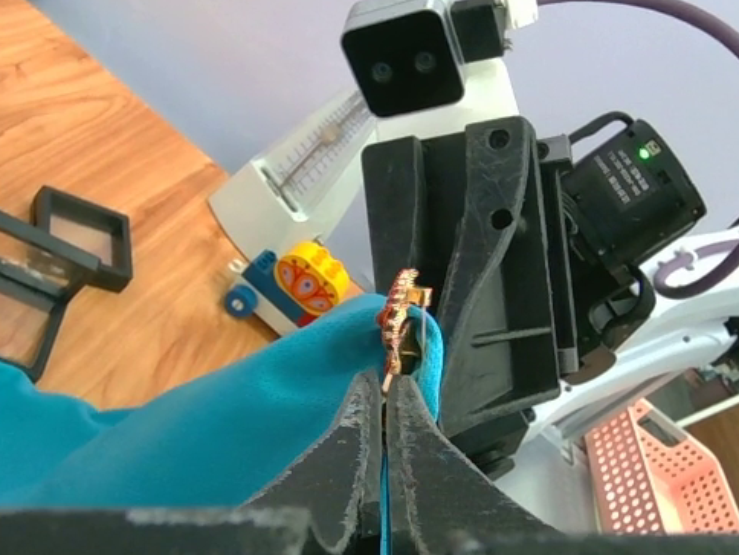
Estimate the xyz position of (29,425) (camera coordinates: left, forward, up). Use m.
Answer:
(0.197, 0.384, -0.086)

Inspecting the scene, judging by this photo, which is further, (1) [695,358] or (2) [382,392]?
(1) [695,358]

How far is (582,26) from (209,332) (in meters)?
0.463

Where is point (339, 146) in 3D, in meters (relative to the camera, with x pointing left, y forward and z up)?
(0.027, 0.618, 0.120)

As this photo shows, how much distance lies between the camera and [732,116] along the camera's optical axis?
2.182ft

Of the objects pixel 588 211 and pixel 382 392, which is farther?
pixel 588 211

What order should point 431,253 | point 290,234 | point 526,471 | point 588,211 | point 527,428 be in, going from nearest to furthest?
point 431,253
point 588,211
point 527,428
point 290,234
point 526,471

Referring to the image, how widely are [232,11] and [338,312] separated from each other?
627 millimetres

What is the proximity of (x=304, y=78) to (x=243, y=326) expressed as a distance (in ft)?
0.995

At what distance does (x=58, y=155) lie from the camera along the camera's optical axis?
57.0 centimetres

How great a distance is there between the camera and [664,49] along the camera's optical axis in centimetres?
64.9

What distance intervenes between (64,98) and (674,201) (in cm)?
54.9

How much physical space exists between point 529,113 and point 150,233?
40.2cm

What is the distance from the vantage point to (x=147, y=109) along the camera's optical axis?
70.5 centimetres

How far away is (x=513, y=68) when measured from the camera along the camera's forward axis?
0.684 metres

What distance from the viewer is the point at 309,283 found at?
565 mm

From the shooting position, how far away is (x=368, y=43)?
255 millimetres

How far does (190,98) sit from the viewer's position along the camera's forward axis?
0.770 m

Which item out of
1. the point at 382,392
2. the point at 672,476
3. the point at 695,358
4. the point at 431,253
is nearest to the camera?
the point at 382,392

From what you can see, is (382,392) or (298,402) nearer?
(382,392)

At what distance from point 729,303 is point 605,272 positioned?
174 mm

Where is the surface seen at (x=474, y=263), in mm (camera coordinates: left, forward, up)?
(-33, 206, 4)

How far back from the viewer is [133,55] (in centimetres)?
76.0
